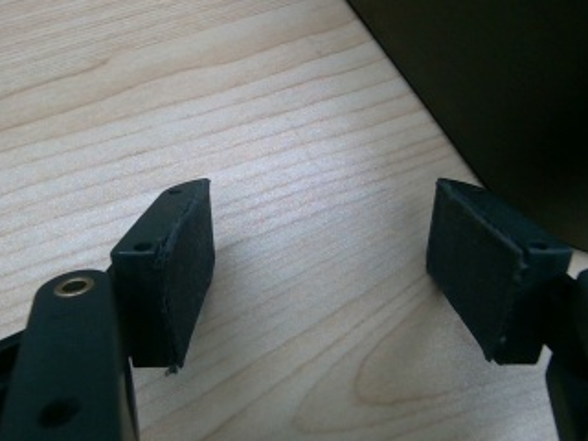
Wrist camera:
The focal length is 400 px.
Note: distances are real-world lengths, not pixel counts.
### Any idea how far the point at [487, 247] is from the point at [203, 214]?
About 5.7 cm.

### Calculate the distance from the point at [418, 260] to the point at [237, 331].
About 5.0 cm.

### Report the depth difference of the point at [237, 331] with respect to the point at [487, 247].
About 2.4 cm.

### If I'm looking through this camera, how far away is the point at [203, 214]?
About 8.6 cm.

### If you measured straight from the point at [524, 19] to the point at [124, 136] with a ruler, what would you get?
About 10.9 cm.

### If I'm looking through this camera, how far away is the point at [124, 136]?
About 12.3 cm.

